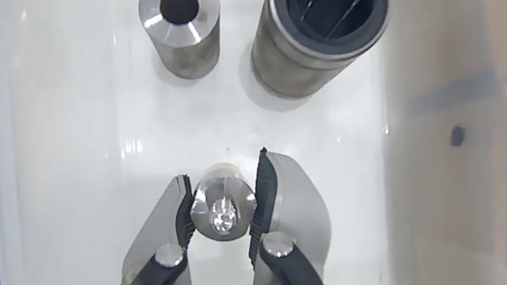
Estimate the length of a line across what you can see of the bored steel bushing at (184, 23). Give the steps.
True size ≈ 3.6 cm
Edge pixels: (142, 23), (219, 23)
Apparent size = 219 - 142 = 77 px
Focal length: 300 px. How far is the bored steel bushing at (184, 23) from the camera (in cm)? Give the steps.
Depth = focal length · true size / apparent size = 300 · 3.6 / 77 = 14.0 cm
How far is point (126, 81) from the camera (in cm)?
18.7
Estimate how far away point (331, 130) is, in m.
0.191
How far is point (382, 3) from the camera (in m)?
0.117
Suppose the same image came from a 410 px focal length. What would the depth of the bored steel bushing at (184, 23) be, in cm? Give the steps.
Depth = focal length · true size / apparent size = 410 · 3.6 / 77 = 19.2 cm
